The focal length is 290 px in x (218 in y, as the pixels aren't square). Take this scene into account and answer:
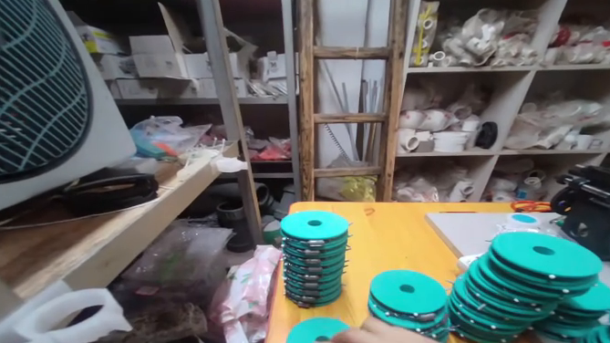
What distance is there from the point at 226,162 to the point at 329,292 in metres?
0.253

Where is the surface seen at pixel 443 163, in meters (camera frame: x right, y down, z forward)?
(0.756, -0.052, 1.623)

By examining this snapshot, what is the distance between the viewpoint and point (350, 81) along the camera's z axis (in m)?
1.433

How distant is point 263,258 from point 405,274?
0.256m

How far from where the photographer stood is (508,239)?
25.8 cm

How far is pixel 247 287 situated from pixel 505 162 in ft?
6.085

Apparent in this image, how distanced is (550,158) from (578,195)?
163.8 cm

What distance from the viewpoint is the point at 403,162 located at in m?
1.770

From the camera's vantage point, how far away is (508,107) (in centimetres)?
136.0

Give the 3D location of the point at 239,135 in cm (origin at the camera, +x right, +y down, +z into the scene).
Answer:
(-10.4, -7.2, 49.3)

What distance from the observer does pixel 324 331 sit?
0.285 meters

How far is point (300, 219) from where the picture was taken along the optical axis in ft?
1.109

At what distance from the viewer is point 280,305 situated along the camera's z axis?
345mm

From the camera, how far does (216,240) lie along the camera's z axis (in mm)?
605

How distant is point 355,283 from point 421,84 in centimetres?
129.2

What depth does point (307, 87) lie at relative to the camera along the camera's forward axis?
1149mm

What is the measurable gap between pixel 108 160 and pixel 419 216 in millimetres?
565

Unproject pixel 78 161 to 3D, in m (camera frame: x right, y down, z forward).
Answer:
(-0.214, -0.011, 0.287)
